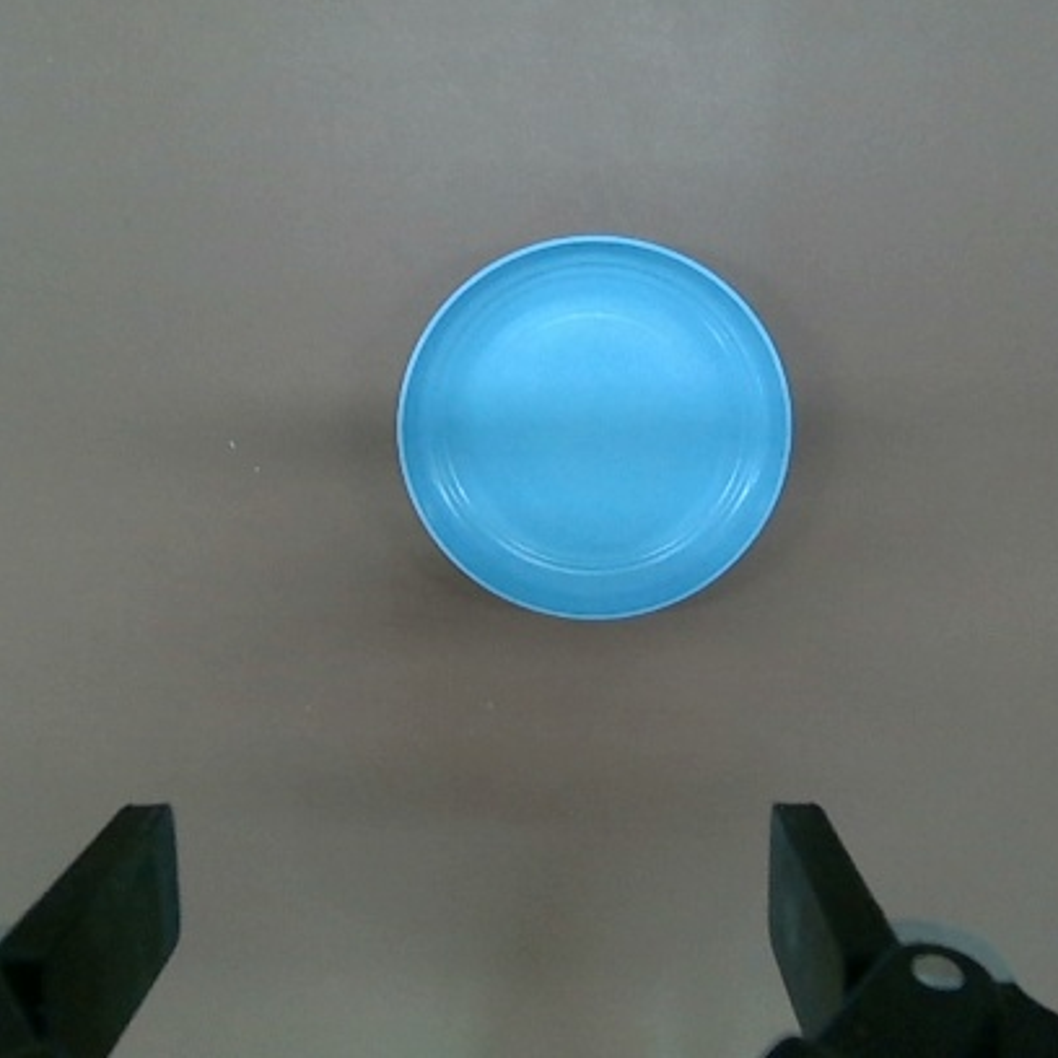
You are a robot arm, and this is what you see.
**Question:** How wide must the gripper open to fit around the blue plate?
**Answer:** 7.7 inches

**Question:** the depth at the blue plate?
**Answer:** 20.5 inches

